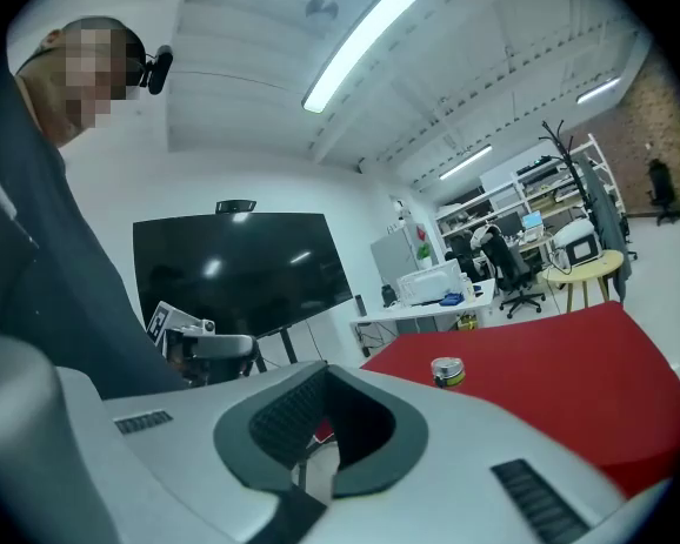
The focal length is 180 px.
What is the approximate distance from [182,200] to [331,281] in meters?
1.411

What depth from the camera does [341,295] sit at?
128.8 centimetres

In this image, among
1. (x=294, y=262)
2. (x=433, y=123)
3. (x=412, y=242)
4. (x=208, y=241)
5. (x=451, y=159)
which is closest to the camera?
(x=208, y=241)

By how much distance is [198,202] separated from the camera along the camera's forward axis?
1.192m

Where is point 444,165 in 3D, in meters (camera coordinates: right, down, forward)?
(2.440, -2.497, 3.494)

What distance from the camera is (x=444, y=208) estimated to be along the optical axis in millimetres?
4300

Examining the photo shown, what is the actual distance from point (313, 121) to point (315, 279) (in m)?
1.860

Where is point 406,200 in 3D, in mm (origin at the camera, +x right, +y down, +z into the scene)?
(1151, -1239, 2873)

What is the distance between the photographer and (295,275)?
110.0 centimetres

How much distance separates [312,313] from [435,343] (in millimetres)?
721

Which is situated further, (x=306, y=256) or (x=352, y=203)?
(x=352, y=203)

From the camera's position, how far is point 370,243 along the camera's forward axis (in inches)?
90.30

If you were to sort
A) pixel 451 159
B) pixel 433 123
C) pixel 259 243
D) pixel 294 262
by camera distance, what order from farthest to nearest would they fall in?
pixel 451 159 > pixel 433 123 > pixel 294 262 > pixel 259 243

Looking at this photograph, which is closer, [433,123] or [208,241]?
[208,241]

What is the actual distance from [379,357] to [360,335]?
980 millimetres

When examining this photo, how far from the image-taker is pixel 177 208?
3.520 ft

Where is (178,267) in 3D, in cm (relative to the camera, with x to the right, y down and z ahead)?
(-78.8, -2.8, 68.1)

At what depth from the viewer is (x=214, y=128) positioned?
1.261 meters

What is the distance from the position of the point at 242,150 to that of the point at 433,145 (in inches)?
124.86

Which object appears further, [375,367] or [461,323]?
[461,323]

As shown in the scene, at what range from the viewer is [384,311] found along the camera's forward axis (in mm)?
1658

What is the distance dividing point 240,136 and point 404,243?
85.01 inches

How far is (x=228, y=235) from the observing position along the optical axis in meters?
0.893
